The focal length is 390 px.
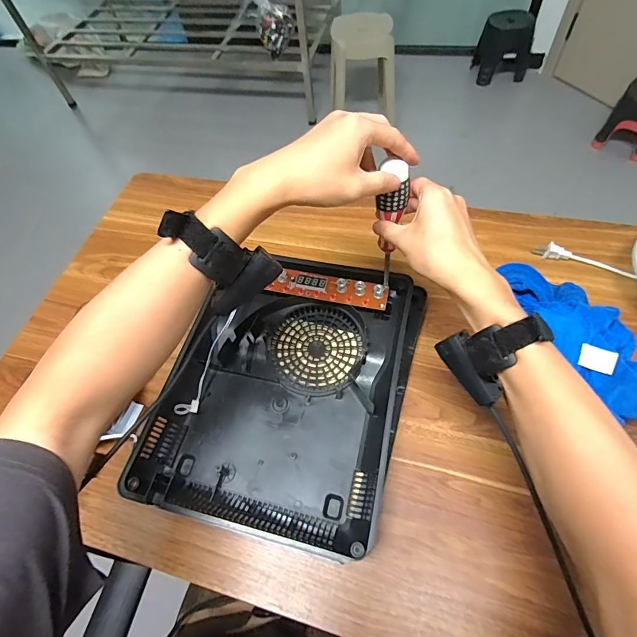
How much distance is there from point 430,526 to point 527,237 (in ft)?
1.478

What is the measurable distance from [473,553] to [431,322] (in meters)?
0.275

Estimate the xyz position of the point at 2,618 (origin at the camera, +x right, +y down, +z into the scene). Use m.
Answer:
(-0.177, 0.167, 0.226)

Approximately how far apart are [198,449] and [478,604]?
0.335 meters

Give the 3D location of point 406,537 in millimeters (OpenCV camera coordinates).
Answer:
(93, 231, 431)

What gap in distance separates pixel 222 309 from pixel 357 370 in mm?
218

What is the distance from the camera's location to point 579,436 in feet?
0.907

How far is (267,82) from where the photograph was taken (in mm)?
1890

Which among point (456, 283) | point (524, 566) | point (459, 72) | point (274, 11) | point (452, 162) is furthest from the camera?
point (459, 72)

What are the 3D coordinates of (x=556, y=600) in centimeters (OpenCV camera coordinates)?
(22.6, 26.7, 39.0)

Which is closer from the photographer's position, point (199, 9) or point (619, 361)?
point (619, 361)

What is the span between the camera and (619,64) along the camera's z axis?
6.091 ft

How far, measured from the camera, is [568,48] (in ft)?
6.544

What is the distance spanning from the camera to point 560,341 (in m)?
0.457

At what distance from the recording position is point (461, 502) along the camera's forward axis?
44.6 cm

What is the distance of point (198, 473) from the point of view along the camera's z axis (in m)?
0.465

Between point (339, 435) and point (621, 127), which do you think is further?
point (621, 127)

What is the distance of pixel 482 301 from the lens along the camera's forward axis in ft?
1.069

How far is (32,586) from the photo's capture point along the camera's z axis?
244mm

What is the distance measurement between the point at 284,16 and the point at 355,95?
501mm

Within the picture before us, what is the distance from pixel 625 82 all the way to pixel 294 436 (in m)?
2.396

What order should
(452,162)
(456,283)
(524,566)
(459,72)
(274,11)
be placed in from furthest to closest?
(459,72), (452,162), (274,11), (524,566), (456,283)

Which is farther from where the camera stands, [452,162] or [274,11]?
[452,162]
